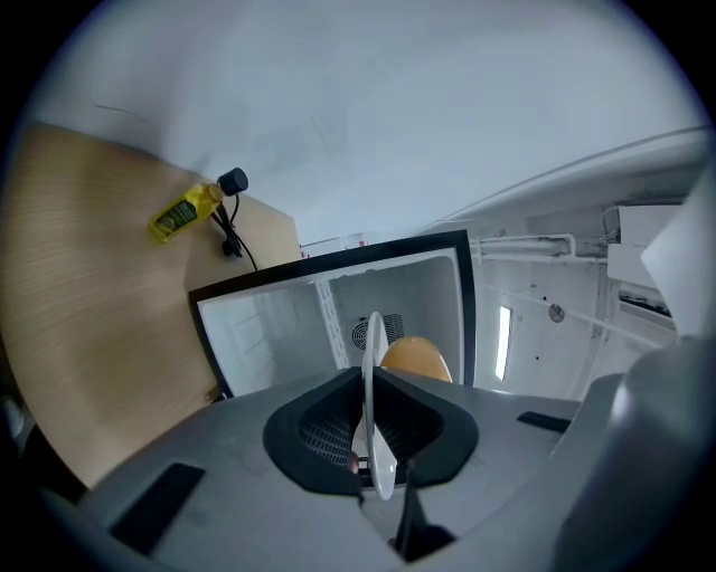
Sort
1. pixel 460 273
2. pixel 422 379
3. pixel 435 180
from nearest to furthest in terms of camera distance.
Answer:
pixel 422 379 < pixel 460 273 < pixel 435 180

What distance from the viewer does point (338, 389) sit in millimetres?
80

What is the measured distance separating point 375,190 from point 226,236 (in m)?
0.624

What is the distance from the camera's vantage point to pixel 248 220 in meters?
0.442

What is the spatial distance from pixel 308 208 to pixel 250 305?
22.75 inches

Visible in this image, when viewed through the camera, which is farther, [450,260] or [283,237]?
[283,237]

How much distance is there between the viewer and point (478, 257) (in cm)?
206.6

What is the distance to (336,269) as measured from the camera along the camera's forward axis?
21.2 cm

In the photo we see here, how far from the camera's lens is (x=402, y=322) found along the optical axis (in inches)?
16.54

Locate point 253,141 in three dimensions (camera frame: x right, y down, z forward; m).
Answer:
(-0.217, -0.293, 0.246)

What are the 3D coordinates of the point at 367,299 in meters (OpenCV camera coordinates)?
(0.018, 0.037, 0.414)

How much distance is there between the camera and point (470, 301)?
207 millimetres

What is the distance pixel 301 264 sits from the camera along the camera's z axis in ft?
0.694

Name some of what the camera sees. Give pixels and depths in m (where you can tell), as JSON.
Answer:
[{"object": "food", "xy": [416, 358], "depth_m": 0.114}, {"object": "plate", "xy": [375, 335]}]

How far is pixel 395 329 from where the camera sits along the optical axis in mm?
423

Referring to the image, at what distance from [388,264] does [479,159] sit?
2.126ft

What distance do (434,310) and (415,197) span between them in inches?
33.75

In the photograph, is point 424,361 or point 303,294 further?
point 303,294
